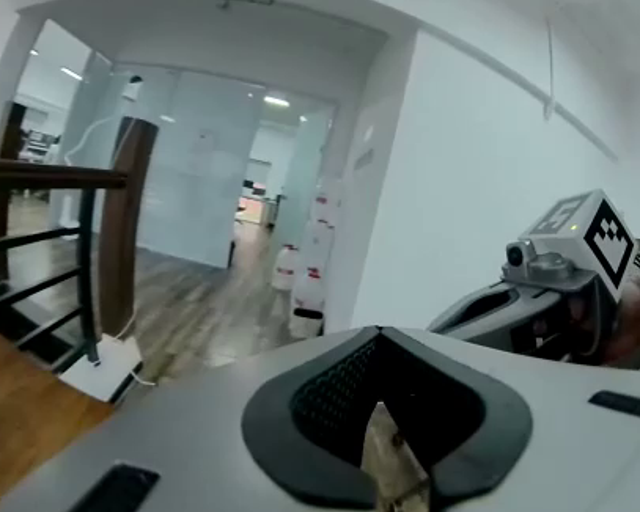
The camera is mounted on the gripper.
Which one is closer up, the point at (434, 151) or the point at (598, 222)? point at (598, 222)
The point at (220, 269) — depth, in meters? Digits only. 3.02
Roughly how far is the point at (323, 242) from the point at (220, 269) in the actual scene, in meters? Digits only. 1.49
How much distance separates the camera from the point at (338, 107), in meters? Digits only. 2.51
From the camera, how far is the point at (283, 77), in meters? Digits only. 2.40
